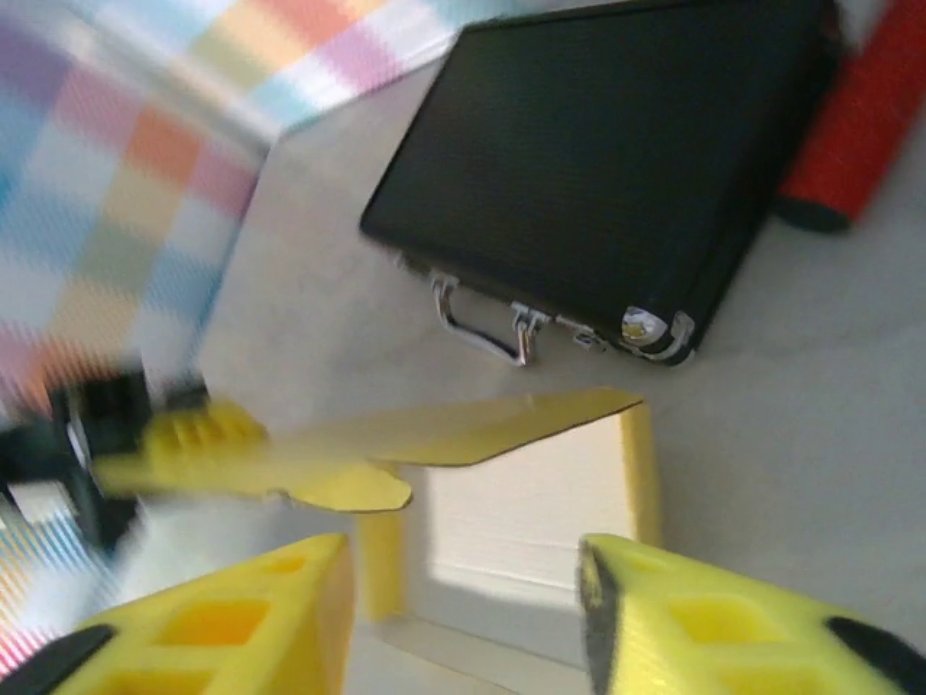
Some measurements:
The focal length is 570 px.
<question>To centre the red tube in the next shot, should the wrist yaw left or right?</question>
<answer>right</answer>
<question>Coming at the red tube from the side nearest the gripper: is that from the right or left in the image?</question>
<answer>left</answer>
